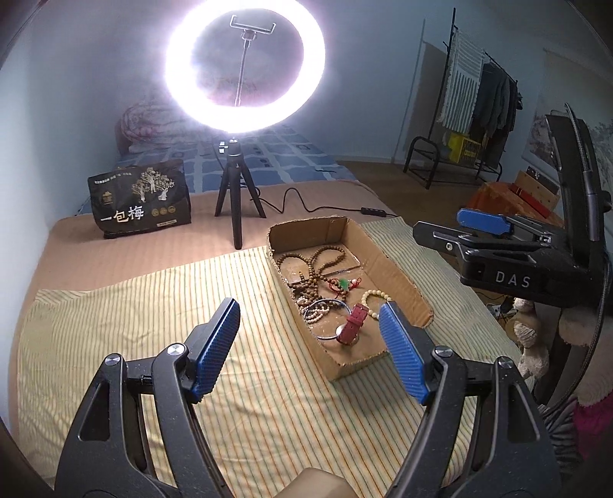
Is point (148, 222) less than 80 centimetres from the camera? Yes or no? Yes.
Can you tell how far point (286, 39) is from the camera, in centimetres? 26.2 centimetres or so.
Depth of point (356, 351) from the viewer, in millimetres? The depth is 293 millimetres.
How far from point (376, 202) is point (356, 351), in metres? 0.483 metres
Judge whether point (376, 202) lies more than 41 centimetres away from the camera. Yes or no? Yes.
